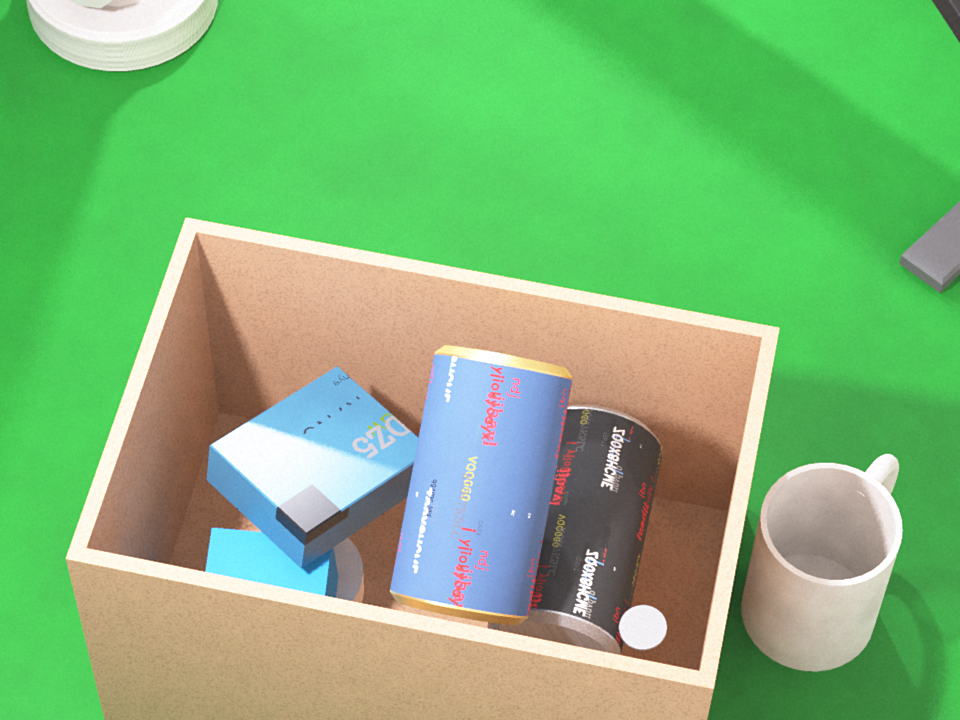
(1) How far into the scene is pixel x=175, y=560, counting from the camera in feet? Leave out the unit.
Solution: 4.4
(2) The coin at pixel x=643, y=628: less than 2 feet from camera? Answer yes or no.
Solution: No.
(3) Next, the distance between the coin at pixel x=643, y=628 and the box at pixel x=315, y=466. Report lengths in feet. Leave out the unit.
Solution: 0.6
(4) Now determine: pixel x=269, y=132 or the can at pixel x=481, y=485, which is farther from the camera?
Solution: pixel x=269, y=132
(5) Compute the depth of the box at pixel x=315, y=466 in camera coordinates. Report lengths in feet. Leave out the unit.
Solution: 4.1
(6) Is it pixel x=798, y=523 or pixel x=381, y=15 that's closer to the camera?
Solution: pixel x=798, y=523
(7) Figure out the depth difference between pixel x=216, y=378 and the closer pixel x=577, y=692
Report lengths in feet. Leave out the unit.
Solution: 0.7
